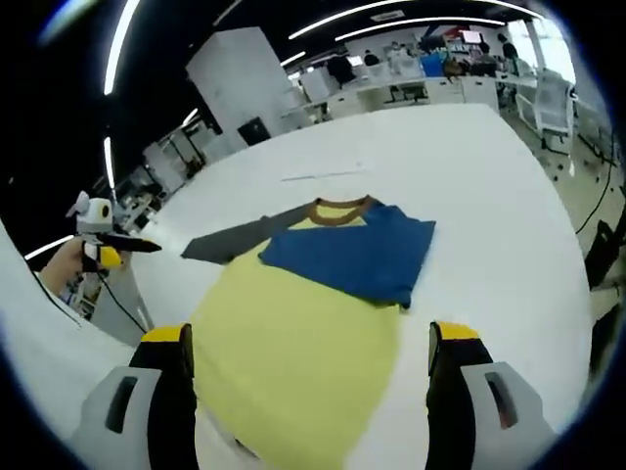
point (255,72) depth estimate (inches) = 94.2
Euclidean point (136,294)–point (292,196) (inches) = 28.3
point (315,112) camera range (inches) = 128.2
